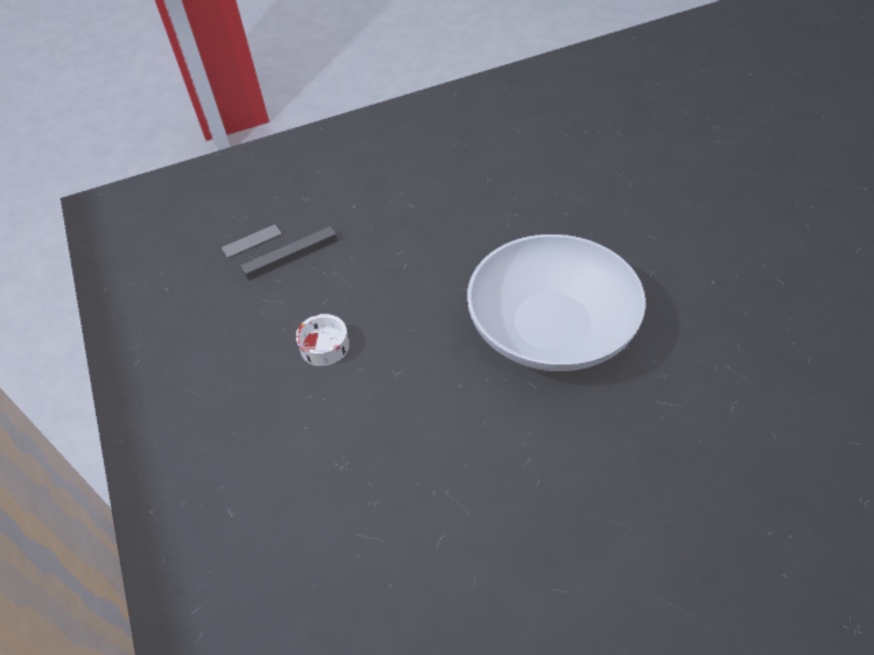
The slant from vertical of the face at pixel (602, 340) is 63 deg.
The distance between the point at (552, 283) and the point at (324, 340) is 277 millimeters.
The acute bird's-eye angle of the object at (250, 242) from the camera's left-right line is 32 deg.
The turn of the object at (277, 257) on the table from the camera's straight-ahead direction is 62 deg.
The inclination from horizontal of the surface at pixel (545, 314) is 0 deg.
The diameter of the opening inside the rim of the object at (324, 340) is 48 millimeters.
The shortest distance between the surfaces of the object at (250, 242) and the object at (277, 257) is 35 millimeters.
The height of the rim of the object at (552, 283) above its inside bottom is 45 millimeters.
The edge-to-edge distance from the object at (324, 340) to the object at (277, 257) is 121 millimeters.
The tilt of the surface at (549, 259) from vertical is 50 deg.
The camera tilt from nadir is 40 deg.
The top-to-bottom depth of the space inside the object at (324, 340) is 18 millimeters.
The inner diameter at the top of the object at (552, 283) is 185 millimeters.
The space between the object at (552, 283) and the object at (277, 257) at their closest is 210 millimeters.
